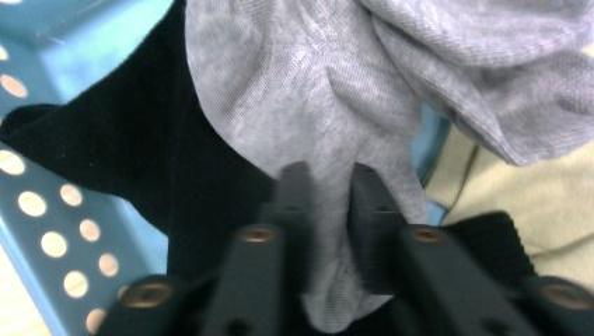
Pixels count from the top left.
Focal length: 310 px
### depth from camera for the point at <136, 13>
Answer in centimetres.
Approximately 12.9 centimetres.

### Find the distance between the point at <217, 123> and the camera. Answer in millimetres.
It's roughly 106 millimetres from the lens.

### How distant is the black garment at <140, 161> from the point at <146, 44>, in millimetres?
Looks like 44 millimetres.

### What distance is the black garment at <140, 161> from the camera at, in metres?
0.114 metres, roughly.

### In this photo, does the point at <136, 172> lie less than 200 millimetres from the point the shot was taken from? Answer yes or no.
yes

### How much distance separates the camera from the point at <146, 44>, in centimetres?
Roughly 11.3 centimetres.

